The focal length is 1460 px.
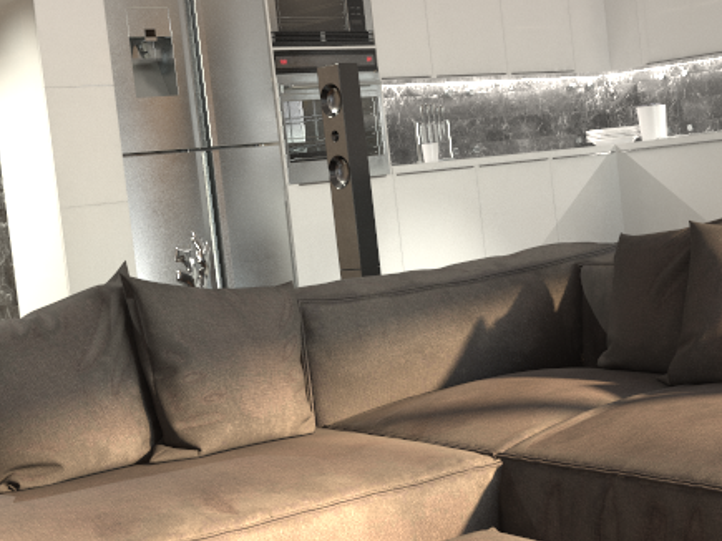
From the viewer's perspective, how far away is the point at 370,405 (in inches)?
136

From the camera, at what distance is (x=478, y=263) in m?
3.77

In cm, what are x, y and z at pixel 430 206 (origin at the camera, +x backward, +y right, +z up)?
(-772, 37, 34)

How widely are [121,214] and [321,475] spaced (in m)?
3.97

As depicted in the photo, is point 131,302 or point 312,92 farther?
point 312,92

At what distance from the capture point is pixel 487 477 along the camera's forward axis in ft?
9.05

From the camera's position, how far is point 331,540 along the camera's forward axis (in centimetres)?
257

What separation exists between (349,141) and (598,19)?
17.5ft

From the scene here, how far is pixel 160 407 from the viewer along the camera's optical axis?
297 cm

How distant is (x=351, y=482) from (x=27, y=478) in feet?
2.07

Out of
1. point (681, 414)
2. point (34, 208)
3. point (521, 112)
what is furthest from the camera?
point (521, 112)

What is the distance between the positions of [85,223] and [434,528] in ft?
13.1

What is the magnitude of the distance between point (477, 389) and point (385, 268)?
166 inches

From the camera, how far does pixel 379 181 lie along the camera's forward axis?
24.6 ft

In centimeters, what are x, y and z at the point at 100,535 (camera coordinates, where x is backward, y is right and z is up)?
(-246, -42, -43)

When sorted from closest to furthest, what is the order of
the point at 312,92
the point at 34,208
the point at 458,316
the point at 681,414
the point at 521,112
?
1. the point at 681,414
2. the point at 458,316
3. the point at 34,208
4. the point at 312,92
5. the point at 521,112

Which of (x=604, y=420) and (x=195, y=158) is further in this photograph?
(x=195, y=158)

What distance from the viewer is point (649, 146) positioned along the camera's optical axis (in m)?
8.55

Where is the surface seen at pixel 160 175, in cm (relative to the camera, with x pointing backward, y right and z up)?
(-664, -89, 43)

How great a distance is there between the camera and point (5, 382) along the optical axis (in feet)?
9.37

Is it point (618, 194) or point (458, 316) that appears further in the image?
point (618, 194)

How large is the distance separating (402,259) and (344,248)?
3413mm

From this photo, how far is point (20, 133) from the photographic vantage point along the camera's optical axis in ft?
21.6
